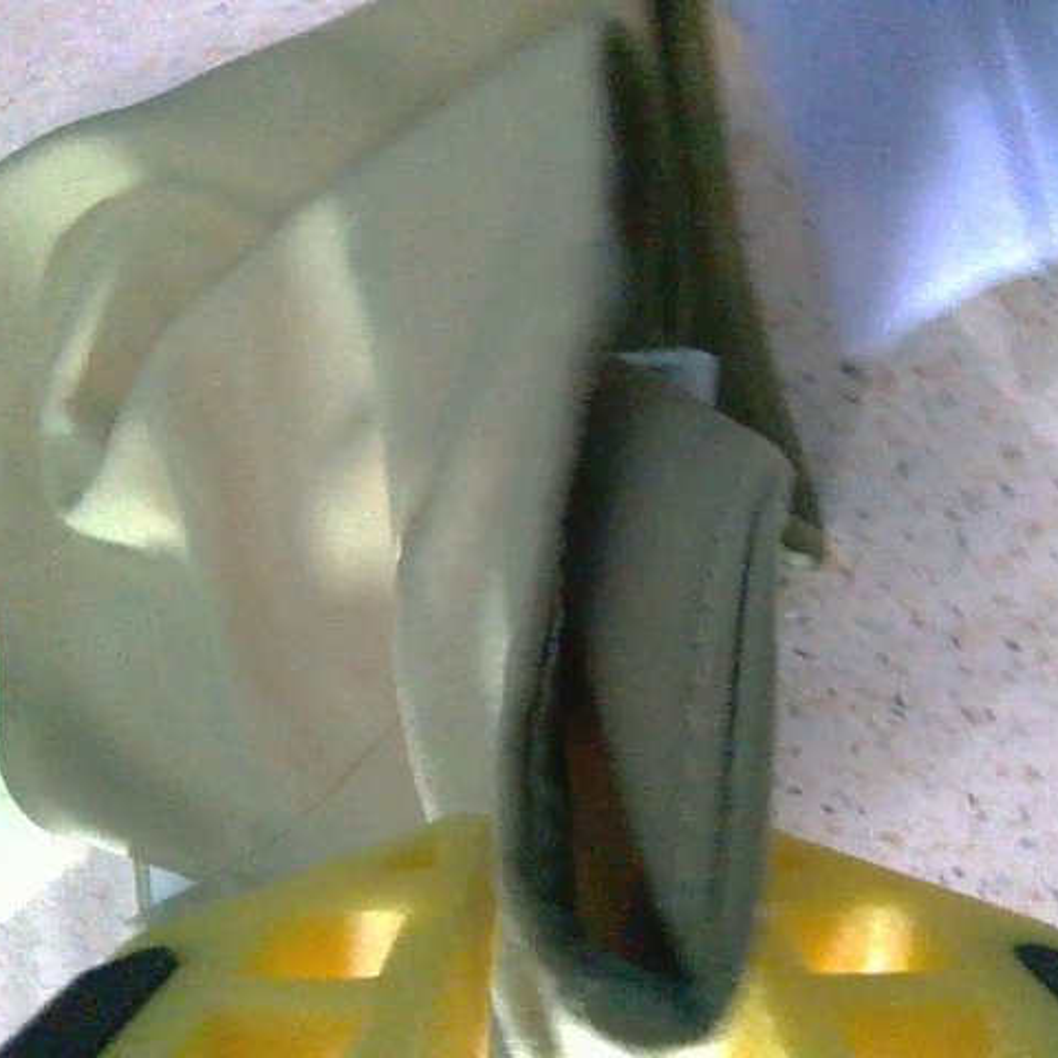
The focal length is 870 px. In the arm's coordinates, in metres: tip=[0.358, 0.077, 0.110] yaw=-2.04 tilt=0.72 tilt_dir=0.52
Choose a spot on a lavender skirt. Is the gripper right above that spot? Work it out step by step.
Lavender skirt: pixel (970, 133)
Where the gripper would land: (880, 671)
Gap right in the picture: about 0.032 m
Gap up in the picture: about 0.074 m
Picture right, in the arm's axes = (cos(yaw), sin(yaw)) = (cos(-2.04), sin(-2.04)) = (-0.452, -0.892)
Picture up, in the arm's axes = (-sin(yaw), cos(yaw)) = (0.892, -0.452)
Move = gap right * picture right + gap up * picture up = 0.032 * (-0.452, -0.892) + 0.074 * (0.892, -0.452) = (0.052, -0.062) m
Target = tip + move = (0.358, 0.077) + (0.052, -0.062) = (0.410, 0.015) m
Distance to move = sqrt(0.052^2 + (-0.062)^2) = 0.081 m
Lined up (within 0.02 m)? 0.081 >= 0.02, so no
